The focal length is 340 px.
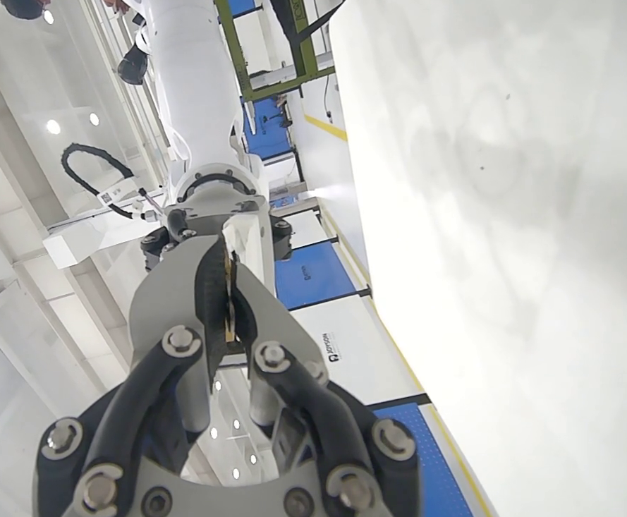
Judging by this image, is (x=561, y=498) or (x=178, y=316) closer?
(x=178, y=316)

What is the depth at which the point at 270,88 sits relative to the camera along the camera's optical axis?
5.244 ft

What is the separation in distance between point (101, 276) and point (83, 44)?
3283 millimetres

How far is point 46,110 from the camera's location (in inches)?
143.36

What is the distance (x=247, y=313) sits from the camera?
0.346ft

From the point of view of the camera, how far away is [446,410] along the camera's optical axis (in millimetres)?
517

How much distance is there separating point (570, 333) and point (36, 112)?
5.174 m

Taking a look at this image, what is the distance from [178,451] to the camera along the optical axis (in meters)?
0.078

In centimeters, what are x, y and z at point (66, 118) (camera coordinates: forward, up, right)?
(395.4, 193.2, -328.3)

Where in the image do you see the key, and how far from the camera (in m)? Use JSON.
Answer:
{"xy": [230, 326], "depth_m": 0.118}

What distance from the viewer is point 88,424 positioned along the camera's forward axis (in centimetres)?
6.6

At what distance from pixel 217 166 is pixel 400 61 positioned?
0.771 feet

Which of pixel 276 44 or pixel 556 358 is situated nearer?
pixel 556 358

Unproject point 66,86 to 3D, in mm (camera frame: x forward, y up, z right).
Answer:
(4122, 2476, -3430)

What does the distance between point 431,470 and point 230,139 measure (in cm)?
247.8

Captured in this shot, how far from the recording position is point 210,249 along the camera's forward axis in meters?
0.117

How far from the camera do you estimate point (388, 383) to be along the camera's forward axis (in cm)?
281.6

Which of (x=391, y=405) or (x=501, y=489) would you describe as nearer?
(x=501, y=489)
